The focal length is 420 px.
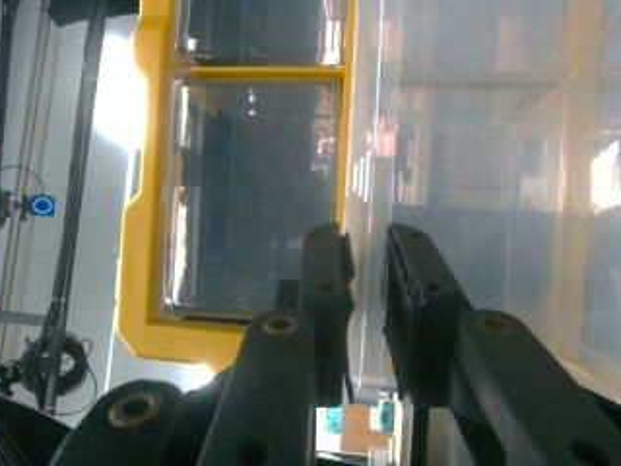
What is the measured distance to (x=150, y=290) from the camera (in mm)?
197

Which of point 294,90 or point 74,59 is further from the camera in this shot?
point 74,59

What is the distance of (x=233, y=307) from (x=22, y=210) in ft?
6.746

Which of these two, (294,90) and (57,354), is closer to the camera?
(294,90)

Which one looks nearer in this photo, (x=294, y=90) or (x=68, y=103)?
(x=294, y=90)

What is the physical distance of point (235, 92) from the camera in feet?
0.664

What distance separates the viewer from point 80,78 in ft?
7.711

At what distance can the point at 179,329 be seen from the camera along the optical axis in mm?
192

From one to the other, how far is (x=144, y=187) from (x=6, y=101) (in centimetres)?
171.0

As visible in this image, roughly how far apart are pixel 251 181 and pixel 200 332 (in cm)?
7.3

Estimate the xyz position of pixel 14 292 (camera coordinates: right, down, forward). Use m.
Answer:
(-1.583, 0.318, 2.285)

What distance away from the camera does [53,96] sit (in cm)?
241.8

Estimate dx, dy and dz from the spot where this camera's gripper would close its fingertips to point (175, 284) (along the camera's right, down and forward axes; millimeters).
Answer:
(-77, 17, 88)

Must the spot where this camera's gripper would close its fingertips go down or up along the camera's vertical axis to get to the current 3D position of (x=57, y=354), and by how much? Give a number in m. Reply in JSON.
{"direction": "down", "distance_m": 0.594}

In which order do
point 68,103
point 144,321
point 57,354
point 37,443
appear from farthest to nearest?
point 68,103
point 57,354
point 37,443
point 144,321

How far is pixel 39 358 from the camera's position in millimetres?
2049

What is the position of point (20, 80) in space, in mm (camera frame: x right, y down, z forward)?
(-1649, -867, 2427)

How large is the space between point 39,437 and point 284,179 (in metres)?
1.838

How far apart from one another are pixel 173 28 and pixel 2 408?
1.909 metres

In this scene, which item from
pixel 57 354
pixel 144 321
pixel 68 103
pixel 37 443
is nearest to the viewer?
pixel 144 321

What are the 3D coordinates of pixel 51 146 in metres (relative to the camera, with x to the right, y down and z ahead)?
(-1.446, -0.482, 2.382)

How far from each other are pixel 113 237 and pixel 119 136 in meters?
0.551

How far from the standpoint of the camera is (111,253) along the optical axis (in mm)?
2275

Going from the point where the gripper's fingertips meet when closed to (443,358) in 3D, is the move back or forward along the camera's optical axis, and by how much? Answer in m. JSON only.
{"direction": "back", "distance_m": 0.039}

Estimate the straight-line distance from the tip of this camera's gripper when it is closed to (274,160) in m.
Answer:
0.101

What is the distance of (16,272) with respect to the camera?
7.552ft

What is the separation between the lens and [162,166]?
196mm
